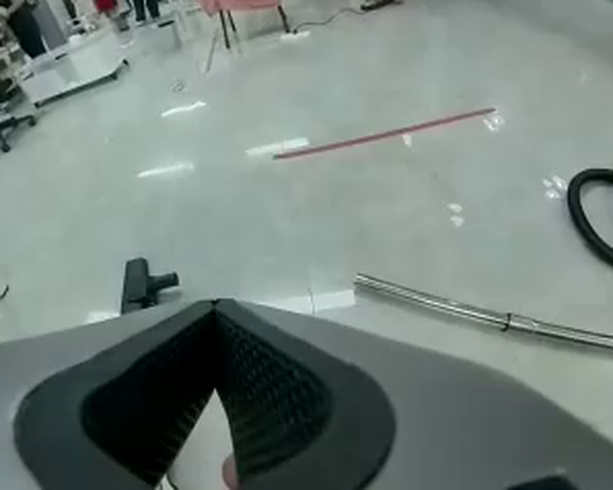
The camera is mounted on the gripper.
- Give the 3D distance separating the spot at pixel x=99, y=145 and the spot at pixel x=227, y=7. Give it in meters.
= 1.40
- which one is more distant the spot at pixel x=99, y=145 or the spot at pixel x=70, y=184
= spot at pixel x=99, y=145
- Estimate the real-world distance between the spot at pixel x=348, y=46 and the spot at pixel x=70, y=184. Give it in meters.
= 1.80
